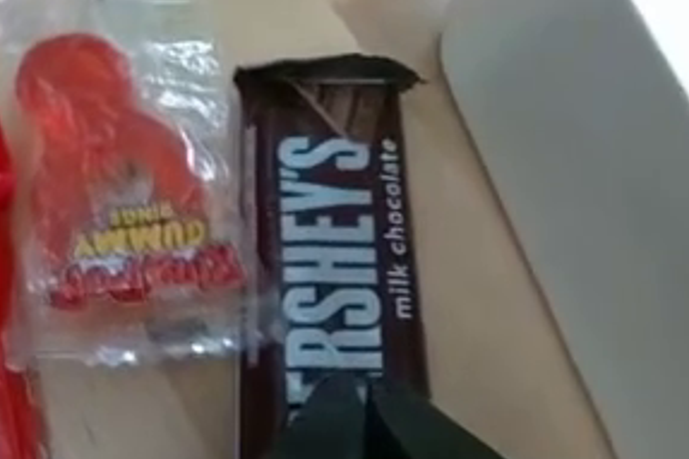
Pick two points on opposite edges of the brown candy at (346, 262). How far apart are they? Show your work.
Actual size ≈ 2.4 cm
Edges: (262, 264), (413, 262)
Apparent size = √((413 - 262)² + (264 - 262)²) = 151 px
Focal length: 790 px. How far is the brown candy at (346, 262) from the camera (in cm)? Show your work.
Depth = focal length · actual size / apparent size = 790 · 2.4 / 151 = 12.6 cm
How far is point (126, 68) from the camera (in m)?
0.14
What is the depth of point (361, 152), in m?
0.13
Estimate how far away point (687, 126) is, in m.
0.09
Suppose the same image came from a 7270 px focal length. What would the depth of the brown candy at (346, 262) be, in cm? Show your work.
Depth = focal length · actual size / apparent size = 7270 · 2.4 / 151 = 115.5 cm
